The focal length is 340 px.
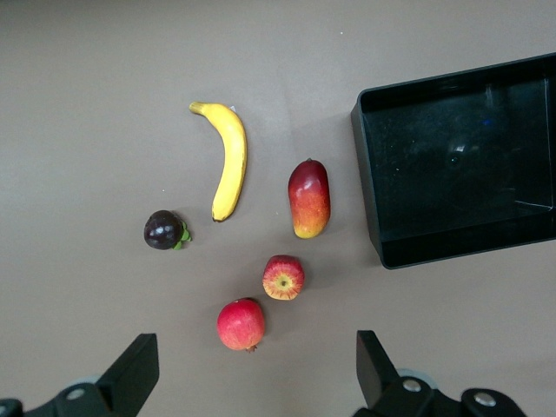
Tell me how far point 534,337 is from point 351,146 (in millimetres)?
466

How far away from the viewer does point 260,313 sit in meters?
0.558

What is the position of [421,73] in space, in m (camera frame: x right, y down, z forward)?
(0.222, -0.219, 0.527)

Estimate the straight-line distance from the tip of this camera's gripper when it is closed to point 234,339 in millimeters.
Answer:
392

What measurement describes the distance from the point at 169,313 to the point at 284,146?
35.4cm

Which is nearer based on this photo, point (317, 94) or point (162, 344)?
point (317, 94)

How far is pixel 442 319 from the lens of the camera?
0.584 meters

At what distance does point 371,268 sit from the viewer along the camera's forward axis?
1.884 ft

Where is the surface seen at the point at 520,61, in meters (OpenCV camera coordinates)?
(0.291, -0.183, 0.405)

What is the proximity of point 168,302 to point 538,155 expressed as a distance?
66.4 centimetres

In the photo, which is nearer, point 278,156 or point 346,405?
point 278,156

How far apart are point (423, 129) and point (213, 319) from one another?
18.82 inches

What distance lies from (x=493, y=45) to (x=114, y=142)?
24.54 inches

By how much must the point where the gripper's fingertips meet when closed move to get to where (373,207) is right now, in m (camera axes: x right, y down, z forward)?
(0.140, -0.069, 0.304)

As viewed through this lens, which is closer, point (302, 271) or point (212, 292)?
point (302, 271)

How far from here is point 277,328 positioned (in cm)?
59.5

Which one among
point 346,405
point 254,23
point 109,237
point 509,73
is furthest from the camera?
point 346,405

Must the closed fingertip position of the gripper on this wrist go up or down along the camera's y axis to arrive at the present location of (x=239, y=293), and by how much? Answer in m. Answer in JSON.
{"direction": "down", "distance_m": 0.079}

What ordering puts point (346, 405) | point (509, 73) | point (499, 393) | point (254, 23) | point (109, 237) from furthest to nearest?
point (346, 405), point (109, 237), point (254, 23), point (509, 73), point (499, 393)

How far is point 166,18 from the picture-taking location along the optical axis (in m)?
0.522

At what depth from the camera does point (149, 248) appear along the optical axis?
0.578 metres

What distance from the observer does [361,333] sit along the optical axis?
0.472 feet

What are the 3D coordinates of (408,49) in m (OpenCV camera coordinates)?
(0.200, -0.255, 0.521)

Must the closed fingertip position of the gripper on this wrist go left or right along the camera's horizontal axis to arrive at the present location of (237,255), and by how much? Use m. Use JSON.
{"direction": "left", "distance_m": 0.063}

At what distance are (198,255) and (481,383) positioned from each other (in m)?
0.555

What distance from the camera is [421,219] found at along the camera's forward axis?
1.832ft

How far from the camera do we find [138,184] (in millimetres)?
562
